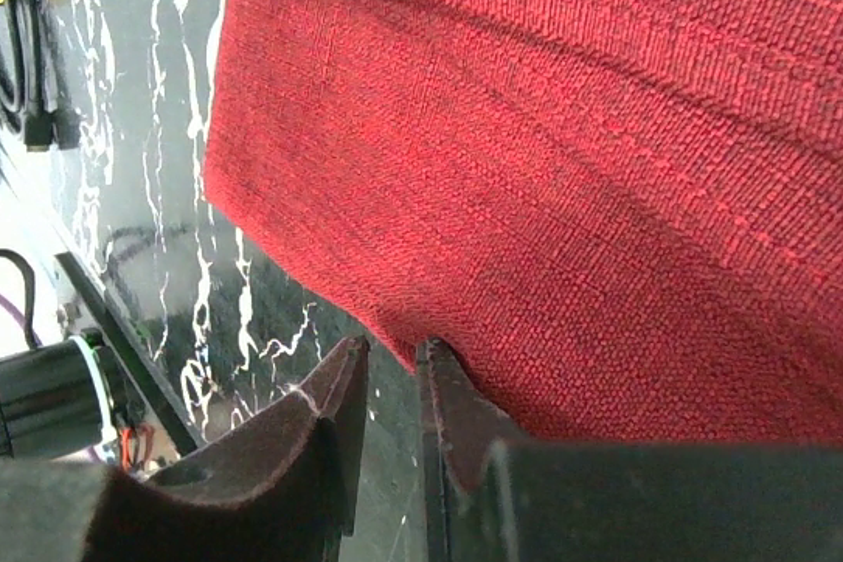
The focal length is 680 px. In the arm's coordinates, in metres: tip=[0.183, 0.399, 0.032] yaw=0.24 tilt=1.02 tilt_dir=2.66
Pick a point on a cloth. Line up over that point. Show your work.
Cloth: at (646, 140)
Where the gripper would land: (390, 350)
Offset right in the image: about 0.056 m
Offset up in the image: about 0.049 m
Image right, in the arm's axes = (cos(yaw), sin(yaw)) = (cos(0.24), sin(0.24)) = (0.971, 0.238)
Image up, in the arm's axes = (-sin(yaw), cos(yaw)) = (-0.238, 0.971)
Move = offset right * image right + offset up * image up = 0.056 * (0.971, 0.238) + 0.049 * (-0.238, 0.971) = (0.043, 0.061) m
Goal = tip + move = (0.183, 0.399) + (0.043, 0.061) = (0.226, 0.460) m
Length of the move = sqrt(0.043^2 + 0.061^2) = 0.075 m
Lined up before moving (within 0.02 m)? 0.075 >= 0.02, so no
